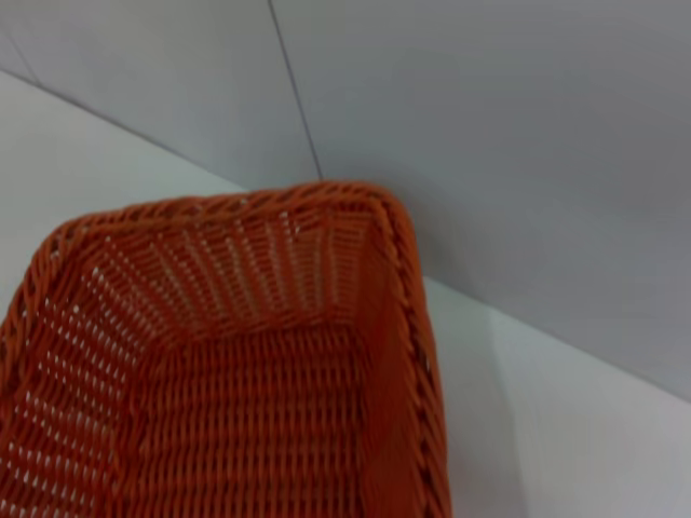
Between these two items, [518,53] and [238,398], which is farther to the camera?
[238,398]

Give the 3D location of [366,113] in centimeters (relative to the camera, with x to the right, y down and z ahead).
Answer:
(0.7, -7.9, 35.1)

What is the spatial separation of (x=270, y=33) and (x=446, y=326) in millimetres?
207

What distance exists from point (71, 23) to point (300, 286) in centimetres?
29.5

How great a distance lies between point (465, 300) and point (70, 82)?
430 millimetres

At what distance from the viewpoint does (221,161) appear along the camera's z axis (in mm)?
516

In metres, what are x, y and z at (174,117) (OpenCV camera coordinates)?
(-0.141, -0.113, 0.519)

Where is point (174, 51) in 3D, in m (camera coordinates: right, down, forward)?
(-0.121, -0.142, 0.446)

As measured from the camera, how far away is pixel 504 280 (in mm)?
385

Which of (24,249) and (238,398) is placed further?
(24,249)

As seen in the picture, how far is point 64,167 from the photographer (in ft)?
1.950

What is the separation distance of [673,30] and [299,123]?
0.763 ft

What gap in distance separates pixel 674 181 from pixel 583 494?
174 millimetres

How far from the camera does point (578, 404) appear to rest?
0.373 meters

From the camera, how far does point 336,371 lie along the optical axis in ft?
1.382

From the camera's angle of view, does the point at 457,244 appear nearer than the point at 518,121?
No

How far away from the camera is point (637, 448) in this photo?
1.155ft

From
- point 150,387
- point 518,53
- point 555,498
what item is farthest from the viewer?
point 150,387

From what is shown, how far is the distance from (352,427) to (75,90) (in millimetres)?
432

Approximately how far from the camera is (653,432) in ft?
1.168

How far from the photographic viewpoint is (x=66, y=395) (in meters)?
0.389

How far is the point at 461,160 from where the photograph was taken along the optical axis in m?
0.327

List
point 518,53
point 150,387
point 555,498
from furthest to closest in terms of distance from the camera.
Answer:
point 150,387 > point 555,498 > point 518,53
